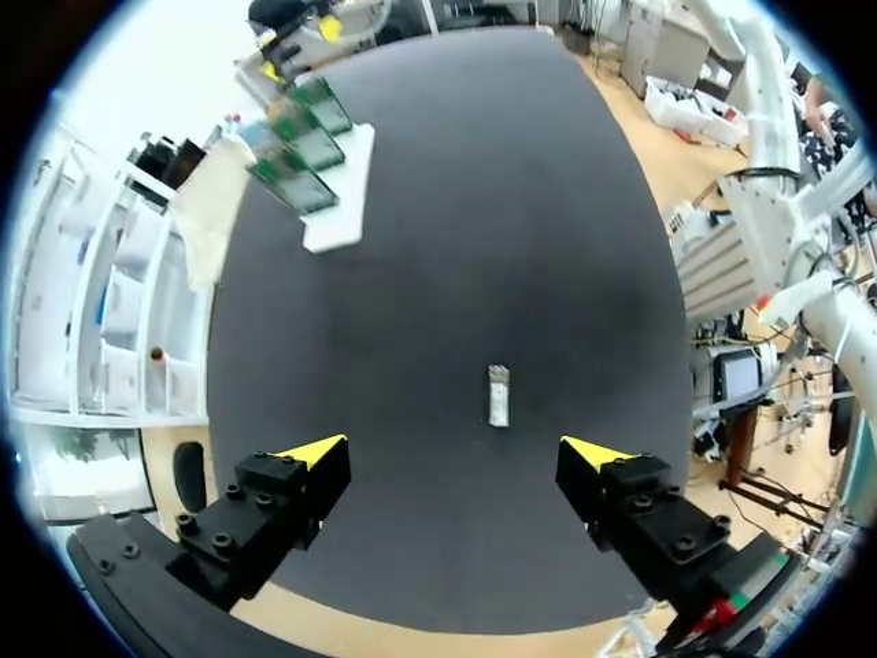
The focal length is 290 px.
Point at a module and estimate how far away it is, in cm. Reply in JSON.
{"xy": [499, 394], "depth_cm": 26.2}
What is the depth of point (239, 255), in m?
0.373
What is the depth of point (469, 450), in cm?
25.8
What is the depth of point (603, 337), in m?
0.253
